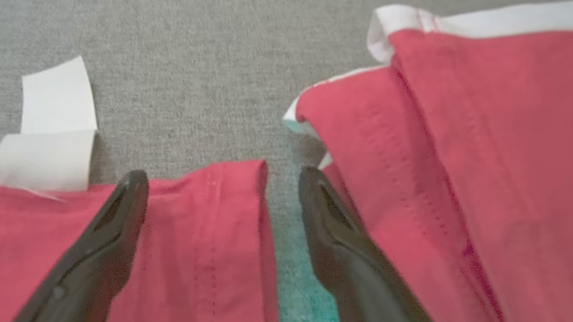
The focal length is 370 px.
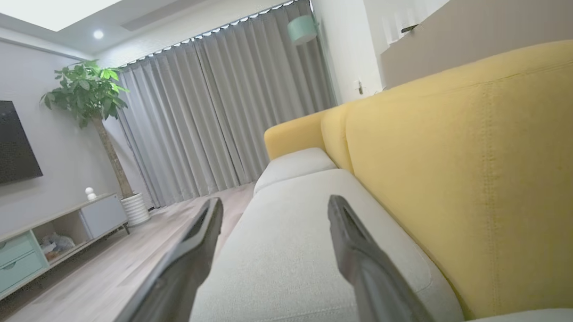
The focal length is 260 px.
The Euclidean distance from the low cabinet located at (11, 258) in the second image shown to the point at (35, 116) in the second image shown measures 1507 mm.
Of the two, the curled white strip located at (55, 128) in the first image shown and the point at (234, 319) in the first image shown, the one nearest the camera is the point at (234, 319) in the first image shown.
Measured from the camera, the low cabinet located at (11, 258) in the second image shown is 1567 mm away.
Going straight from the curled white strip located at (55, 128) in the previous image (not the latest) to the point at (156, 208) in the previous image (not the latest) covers 50 mm.
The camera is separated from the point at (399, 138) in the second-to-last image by 105 mm.
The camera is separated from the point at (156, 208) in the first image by 102 mm.
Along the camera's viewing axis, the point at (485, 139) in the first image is 98 mm out.
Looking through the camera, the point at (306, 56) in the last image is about 3433 mm away.
